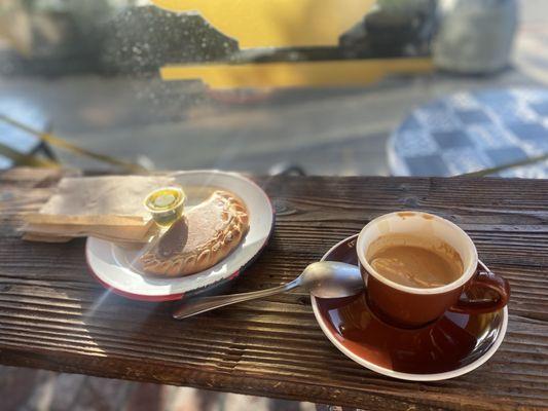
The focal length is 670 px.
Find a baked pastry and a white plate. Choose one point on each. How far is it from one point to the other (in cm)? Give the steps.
Baked pastry: at (198, 237), depth ≈ 61.5 cm
White plate: at (219, 273), depth ≈ 58.7 cm
Difference in the image plane ≈ 3.7 cm
Depth difference = 61.5 - 58.7 = 2.8 cm
Total distance = √(difference in the image plane² + depth difference²) = √(3.7² + 2.8²) = 4.6 cm
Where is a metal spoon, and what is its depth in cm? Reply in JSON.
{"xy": [308, 279], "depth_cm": 55.9}
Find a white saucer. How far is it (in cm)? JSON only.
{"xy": [407, 342], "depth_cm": 52.4}
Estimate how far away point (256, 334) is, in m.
0.553
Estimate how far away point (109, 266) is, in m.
0.605
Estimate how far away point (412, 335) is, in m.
0.529
